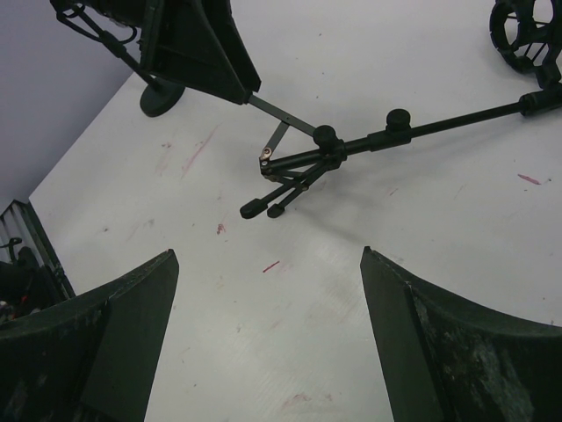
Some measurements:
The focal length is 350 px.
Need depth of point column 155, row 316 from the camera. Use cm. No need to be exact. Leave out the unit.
12
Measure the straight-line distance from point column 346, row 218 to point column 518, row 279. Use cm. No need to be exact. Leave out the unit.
17
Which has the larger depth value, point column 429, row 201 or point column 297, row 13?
point column 297, row 13
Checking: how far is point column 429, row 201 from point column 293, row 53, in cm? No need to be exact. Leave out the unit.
35
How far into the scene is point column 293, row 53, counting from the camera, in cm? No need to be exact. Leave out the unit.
56
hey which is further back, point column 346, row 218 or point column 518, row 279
point column 346, row 218
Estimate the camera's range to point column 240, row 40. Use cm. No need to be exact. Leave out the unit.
37
